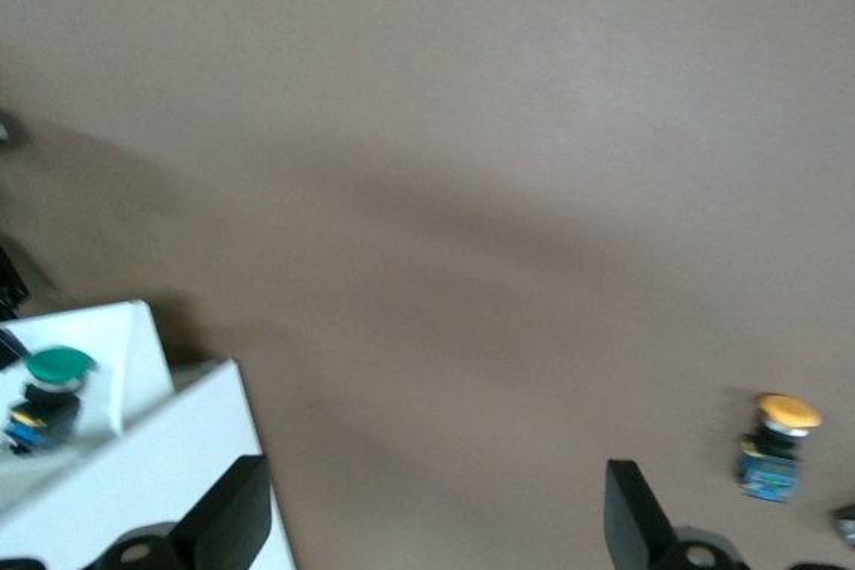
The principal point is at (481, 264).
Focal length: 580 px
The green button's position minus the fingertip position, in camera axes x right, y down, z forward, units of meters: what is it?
(-0.310, 0.017, 0.269)
